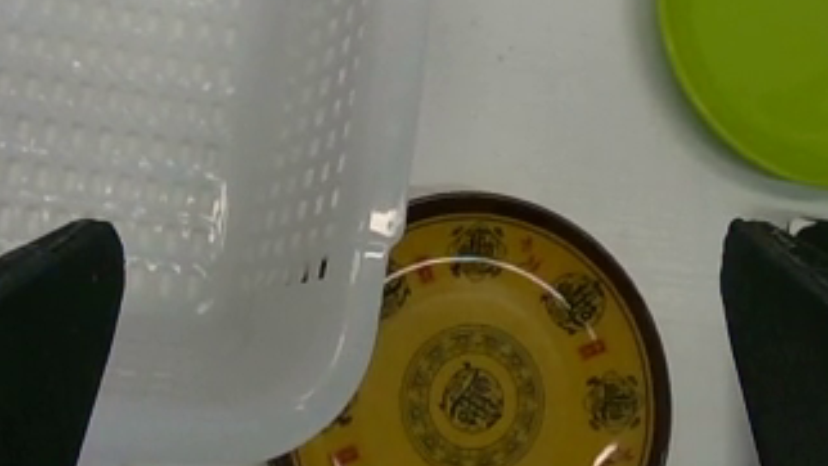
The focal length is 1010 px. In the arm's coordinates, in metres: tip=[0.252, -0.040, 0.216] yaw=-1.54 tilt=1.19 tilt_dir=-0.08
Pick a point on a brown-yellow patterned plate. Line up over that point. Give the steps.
Brown-yellow patterned plate: pixel (477, 402)
Where the gripper would land: (315, 324)
Error right in the image ≈ 0.073 m
Error up in the image ≈ -0.017 m
Image right, in the arm's axes = (cos(yaw), sin(yaw)) = (cos(-1.54), sin(-1.54)) = (0.031, -1.000)
Image up, in the arm's axes = (-sin(yaw), cos(yaw)) = (1.000, 0.031)
Move = error right × image right + error up × image up = 0.073 × (0.031, -1.000) + (-0.017) × (1.000, 0.031) = (-0.015, -0.074) m
Target = tip + move = (0.252, -0.040) + (-0.015, -0.074) = (0.237, -0.114) m
Distance to move = √((-0.015)² + (-0.074)²) = 0.076 m
Lined up to begin with (within 0.02 m)? 0.076 ≥ 0.02, so no
